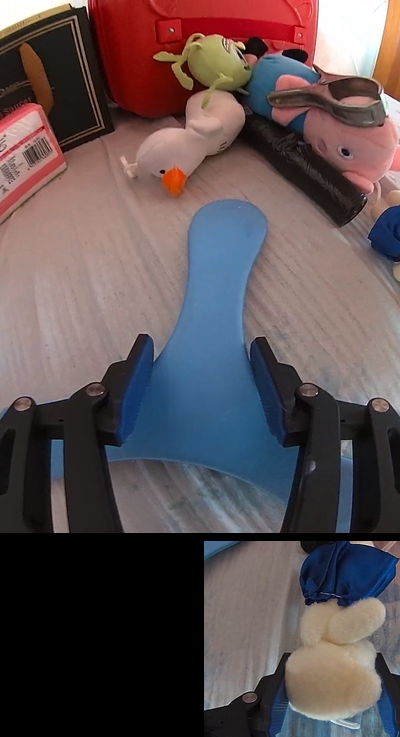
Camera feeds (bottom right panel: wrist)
The camera sees the small plush toy at [337, 677] at a depth of 8.4 cm.
From where the picture was taken, the spot at pixel [351, 600] is about 9.4 cm away.
By my estimate, the dark blue cloth at [350, 574] is 9.5 cm from the camera.
From where the picture was taken, the spot at pixel [396, 620] is about 13.1 cm away.
The 3D distance between the small plush toy at [337, 677] and the dark blue cloth at [350, 574] comes to 5.0 cm.
The distance from the spot at pixel [351, 600] to the spot at pixel [396, 620] is 5.7 cm.
